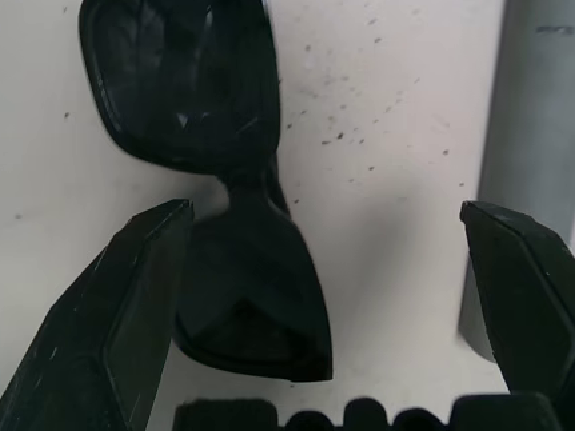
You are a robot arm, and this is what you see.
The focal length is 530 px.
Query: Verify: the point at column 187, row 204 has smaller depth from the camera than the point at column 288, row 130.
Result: yep
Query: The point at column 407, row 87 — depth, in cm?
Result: 17 cm
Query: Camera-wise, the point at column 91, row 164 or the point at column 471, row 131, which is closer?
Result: the point at column 91, row 164
